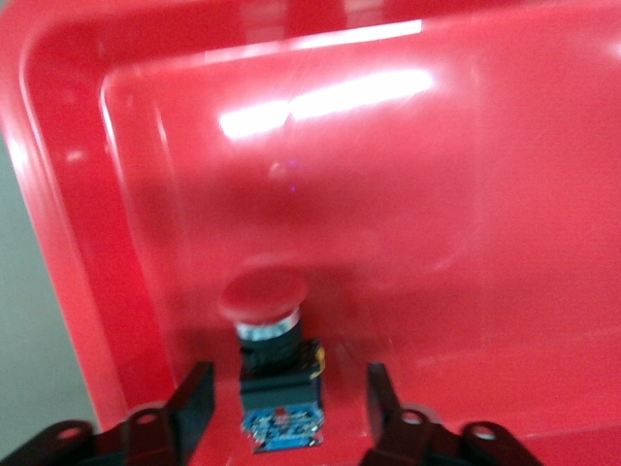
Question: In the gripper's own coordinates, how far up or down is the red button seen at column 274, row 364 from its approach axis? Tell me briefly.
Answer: I'd say 1.1cm up.

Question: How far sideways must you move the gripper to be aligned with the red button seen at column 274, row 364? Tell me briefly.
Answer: Something like 0.6cm to the left.

